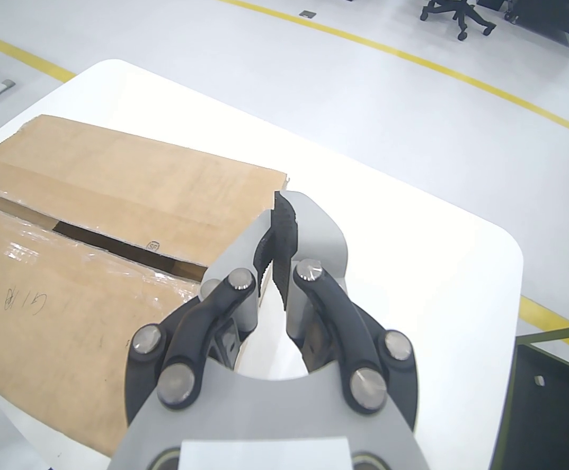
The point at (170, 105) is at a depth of 0.514 m.
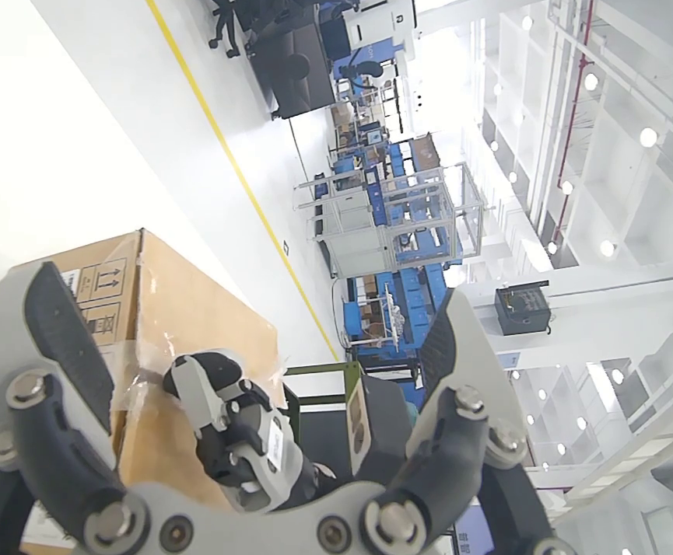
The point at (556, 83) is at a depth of 5.295 m.
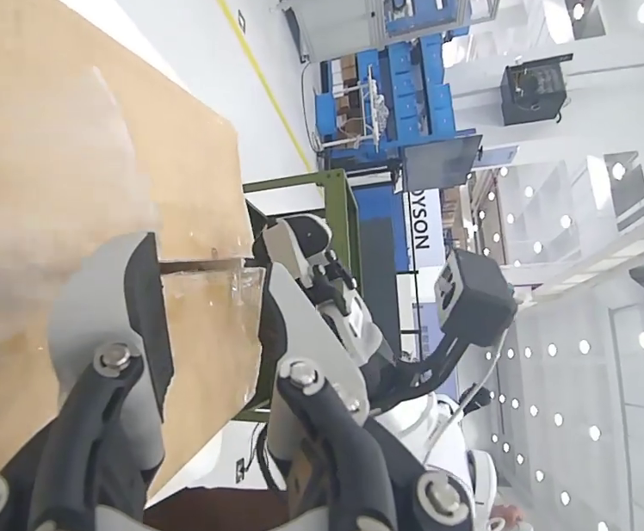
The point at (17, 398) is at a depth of 0.118 m.
